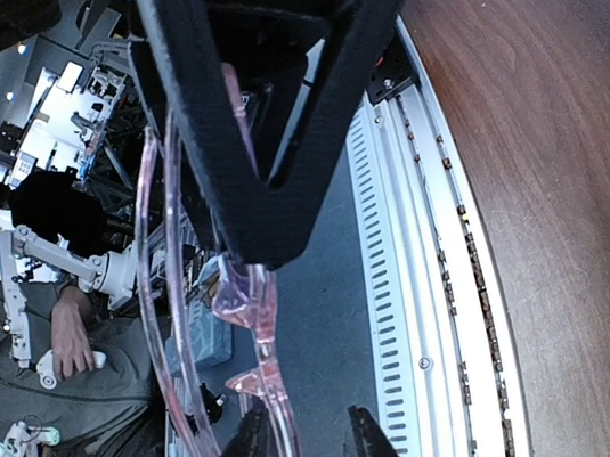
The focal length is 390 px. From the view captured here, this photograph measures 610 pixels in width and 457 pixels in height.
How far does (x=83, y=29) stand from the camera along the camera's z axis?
0.66 m

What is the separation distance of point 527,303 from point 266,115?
23.7 centimetres

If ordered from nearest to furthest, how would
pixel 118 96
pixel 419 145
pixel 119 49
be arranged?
pixel 419 145 < pixel 119 49 < pixel 118 96

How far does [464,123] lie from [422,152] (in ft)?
0.17

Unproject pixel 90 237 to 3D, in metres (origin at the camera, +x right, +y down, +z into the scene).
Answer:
(-1.556, 0.075, 2.521)

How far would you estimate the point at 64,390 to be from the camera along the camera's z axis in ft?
2.31

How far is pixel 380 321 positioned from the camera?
34.5 cm

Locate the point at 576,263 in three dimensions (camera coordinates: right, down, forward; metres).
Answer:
(0.193, 0.026, 0.228)

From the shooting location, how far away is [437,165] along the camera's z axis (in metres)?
0.35

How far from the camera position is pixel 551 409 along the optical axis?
20.8 cm

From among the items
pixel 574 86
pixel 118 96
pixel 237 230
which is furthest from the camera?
pixel 118 96

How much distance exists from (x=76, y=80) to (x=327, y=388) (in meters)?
4.13

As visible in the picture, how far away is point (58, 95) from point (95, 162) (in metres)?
0.88

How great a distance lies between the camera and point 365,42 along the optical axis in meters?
0.08

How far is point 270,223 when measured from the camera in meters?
0.08

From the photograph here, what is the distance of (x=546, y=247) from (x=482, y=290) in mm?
61

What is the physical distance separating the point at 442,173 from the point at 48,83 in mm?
4117

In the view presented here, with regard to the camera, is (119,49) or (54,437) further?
(119,49)

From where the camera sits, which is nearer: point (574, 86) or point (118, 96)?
point (574, 86)

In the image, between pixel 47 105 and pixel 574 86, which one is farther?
pixel 47 105

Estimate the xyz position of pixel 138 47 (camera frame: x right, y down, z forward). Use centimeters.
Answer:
(-5.2, -5.7, 10.5)

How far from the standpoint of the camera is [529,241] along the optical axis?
0.26 meters

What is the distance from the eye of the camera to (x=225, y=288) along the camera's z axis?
0.09m
